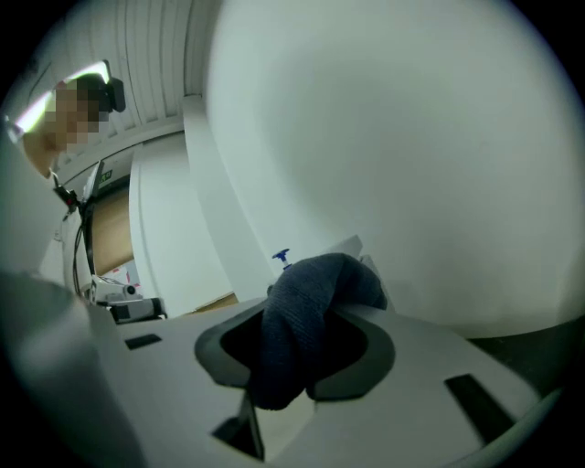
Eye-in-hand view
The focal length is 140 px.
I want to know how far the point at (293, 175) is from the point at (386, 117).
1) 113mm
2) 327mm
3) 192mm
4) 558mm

3)

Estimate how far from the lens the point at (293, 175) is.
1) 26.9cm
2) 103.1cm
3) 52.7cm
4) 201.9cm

1)

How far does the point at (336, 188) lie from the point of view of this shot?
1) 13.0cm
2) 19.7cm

2)

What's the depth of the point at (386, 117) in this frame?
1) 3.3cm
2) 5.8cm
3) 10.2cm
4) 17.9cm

3)

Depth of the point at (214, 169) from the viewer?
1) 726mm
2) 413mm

1)

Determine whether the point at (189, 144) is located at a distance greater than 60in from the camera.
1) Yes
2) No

2)

